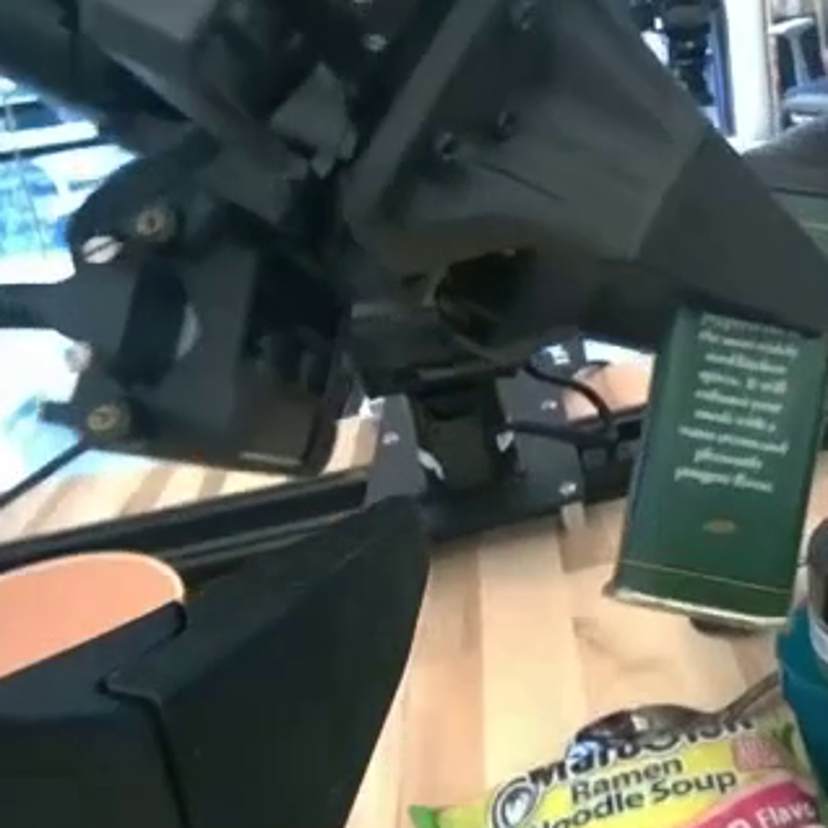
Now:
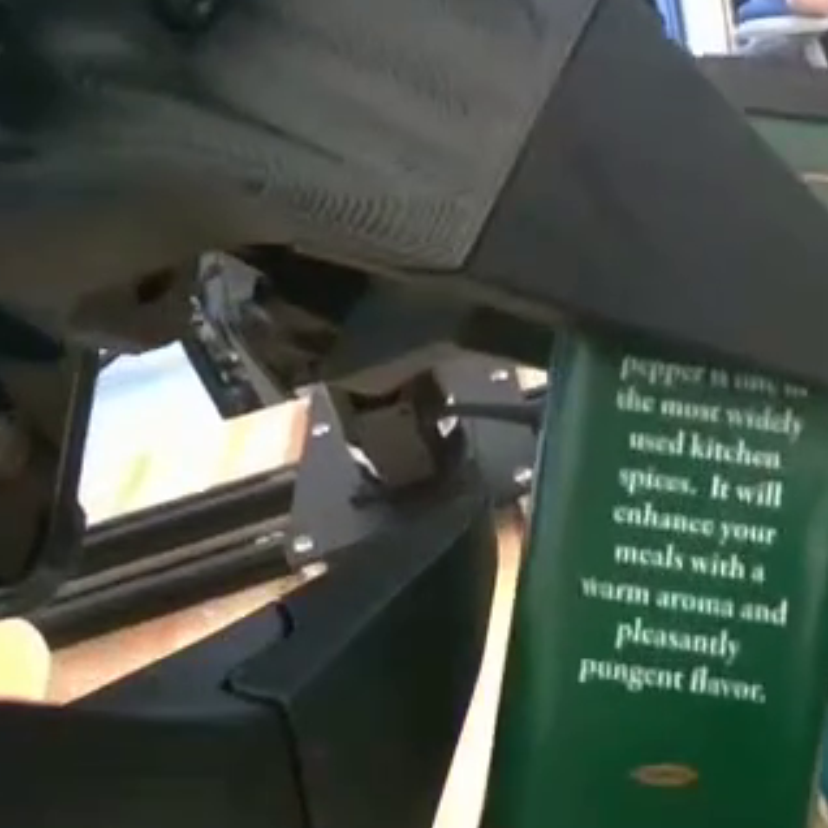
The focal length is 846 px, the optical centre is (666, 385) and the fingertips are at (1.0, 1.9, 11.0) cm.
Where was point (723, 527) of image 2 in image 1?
[753, 403]
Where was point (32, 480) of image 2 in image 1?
[316, 406]
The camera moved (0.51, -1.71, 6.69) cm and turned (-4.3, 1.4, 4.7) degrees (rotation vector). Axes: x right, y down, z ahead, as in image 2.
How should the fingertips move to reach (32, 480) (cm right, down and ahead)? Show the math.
Same point in image 1: (316, 406)
Lens distortion: small
Corrected for the turn = (316, 406) rotated by (4.3, -1.4, -4.7) degrees = (292, 372)
Shift in x = 292 − 32 = 260 px
Pixels from centre = 292 − 666 = -374 px
Depth = (focal length × move right − pixels from centre × move ahead) ÷ shift = (846 × 0.51 − (-374) × 6.69) ÷ 260 = (431.46 − (-2502.06)) ÷ 260 = 2933.52 ÷ 260 = 11.3 cm
Right of the camera = (x − centre x) × depth ÷ focal length = (32 − 666) × 11.3 ÷ 846 = -8.5 cm
Down from the camera = (y − centre y) × depth ÷ focal length = (480 − 385) × 11.3 ÷ 846 = 1.3 cm
From the fingertips = (right, down, depth) − fingertips = (-8.5, 1.3, 11.3) − (1.0, 1.9, 11.0) = (-9.5, -0.6, 0.3) cm
Between the fingers? no
